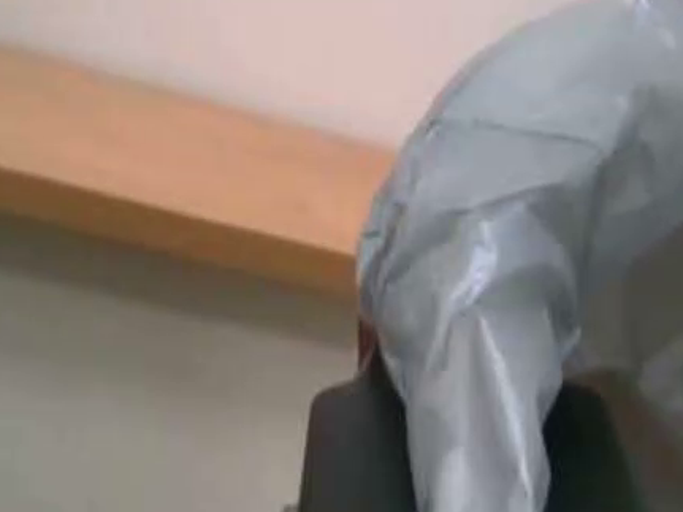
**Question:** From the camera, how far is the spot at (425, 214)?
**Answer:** Roughly 122 mm from the viewpoint.

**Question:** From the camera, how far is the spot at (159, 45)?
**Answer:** Roughly 613 mm from the viewpoint.

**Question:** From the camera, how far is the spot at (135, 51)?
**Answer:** Roughly 613 mm from the viewpoint.

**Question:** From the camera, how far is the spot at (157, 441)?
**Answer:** Roughly 307 mm from the viewpoint.

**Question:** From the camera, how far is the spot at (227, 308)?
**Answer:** Roughly 299 mm from the viewpoint.

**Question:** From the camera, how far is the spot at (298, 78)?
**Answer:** Roughly 625 mm from the viewpoint.

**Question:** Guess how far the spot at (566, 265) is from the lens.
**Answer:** The camera is 121 mm from the spot at (566, 265).

